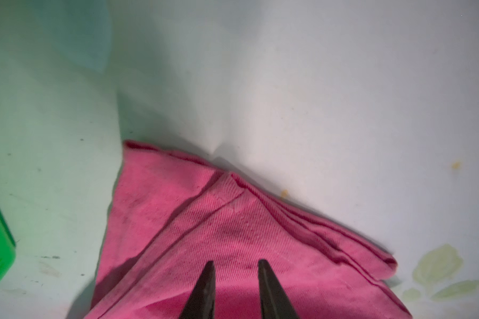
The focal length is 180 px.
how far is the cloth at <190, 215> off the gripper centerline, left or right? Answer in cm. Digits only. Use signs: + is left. 3.0
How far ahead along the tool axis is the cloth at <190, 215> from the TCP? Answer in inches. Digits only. 1.4
